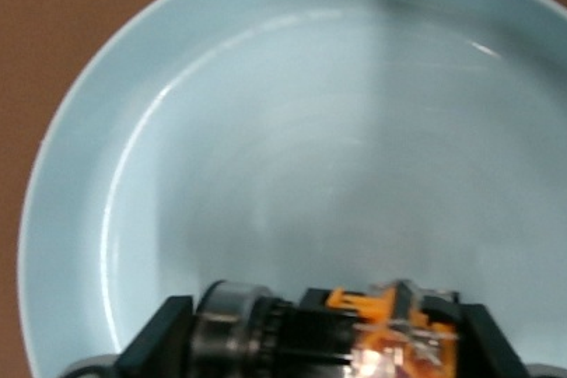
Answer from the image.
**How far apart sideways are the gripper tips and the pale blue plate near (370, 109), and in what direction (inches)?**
Right 0.5 in.

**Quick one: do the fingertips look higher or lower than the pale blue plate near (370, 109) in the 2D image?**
Lower.

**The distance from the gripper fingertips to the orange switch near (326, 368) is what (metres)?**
0.045 m.

